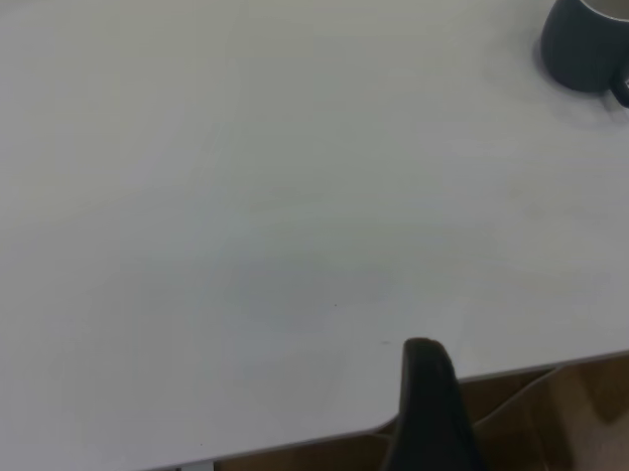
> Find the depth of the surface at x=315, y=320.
0.476m.
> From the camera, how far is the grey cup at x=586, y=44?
0.529m.
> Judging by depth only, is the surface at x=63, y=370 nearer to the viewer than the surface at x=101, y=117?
Yes.
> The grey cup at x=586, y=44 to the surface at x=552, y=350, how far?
0.263m.
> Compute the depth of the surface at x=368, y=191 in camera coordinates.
0.529m.
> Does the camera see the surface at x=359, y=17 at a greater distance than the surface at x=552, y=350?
Yes.
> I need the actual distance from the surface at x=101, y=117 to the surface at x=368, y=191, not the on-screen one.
0.254m.
